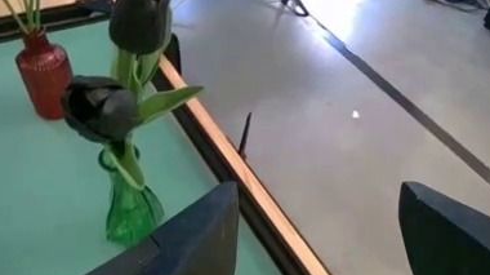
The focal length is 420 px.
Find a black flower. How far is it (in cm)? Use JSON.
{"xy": [98, 102], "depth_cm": 19.2}
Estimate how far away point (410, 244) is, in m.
0.10
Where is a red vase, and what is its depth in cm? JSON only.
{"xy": [41, 61], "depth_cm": 51.4}
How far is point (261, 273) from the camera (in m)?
0.46
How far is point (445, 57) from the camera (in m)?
2.40
